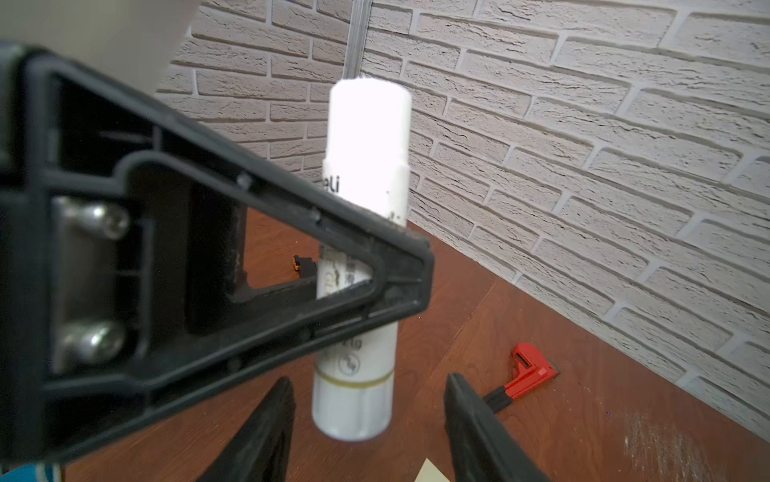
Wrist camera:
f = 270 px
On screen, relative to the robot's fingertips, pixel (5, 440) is lower.
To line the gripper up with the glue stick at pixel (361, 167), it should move 0.0 in to the left and 2.8 in up.
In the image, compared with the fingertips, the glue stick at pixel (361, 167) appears higher.
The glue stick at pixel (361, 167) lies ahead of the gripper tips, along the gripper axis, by 0.3 in.
